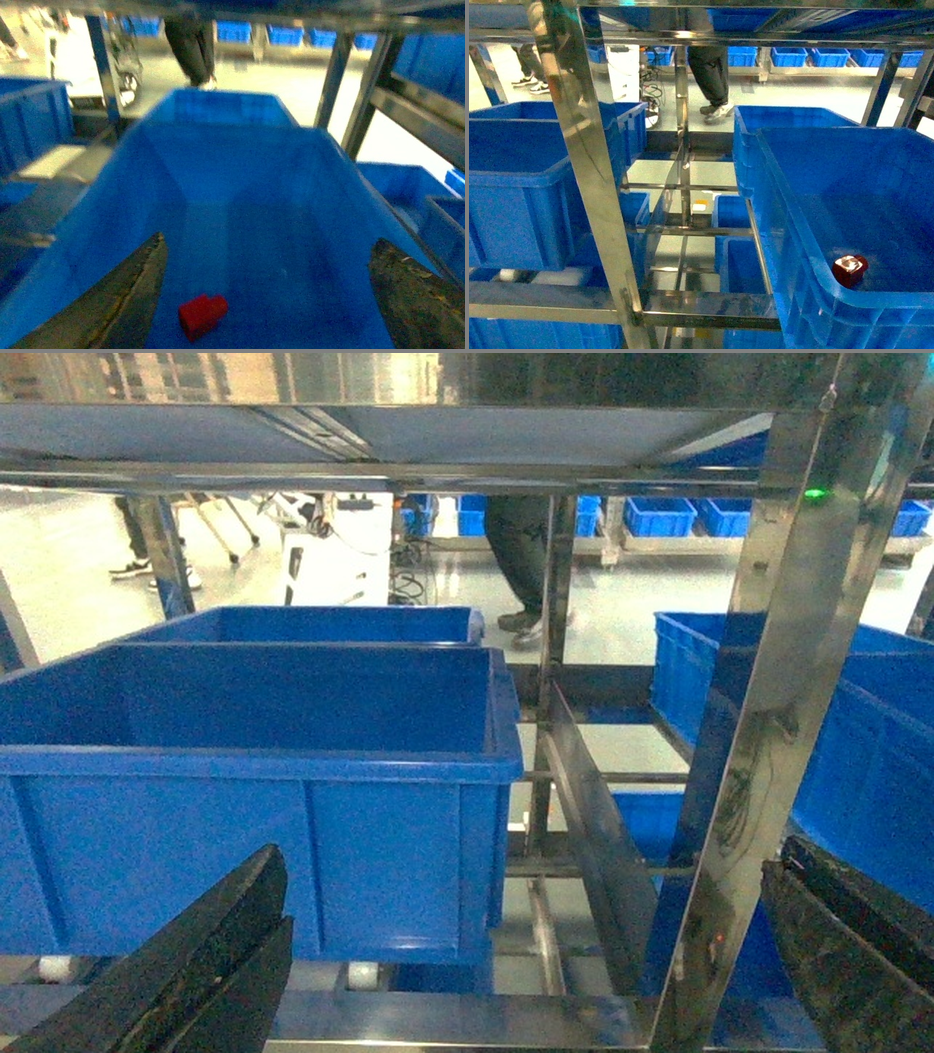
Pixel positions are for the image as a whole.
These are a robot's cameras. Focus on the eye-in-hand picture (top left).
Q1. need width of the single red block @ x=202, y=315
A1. 6 cm

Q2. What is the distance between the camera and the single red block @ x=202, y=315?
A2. 33 cm

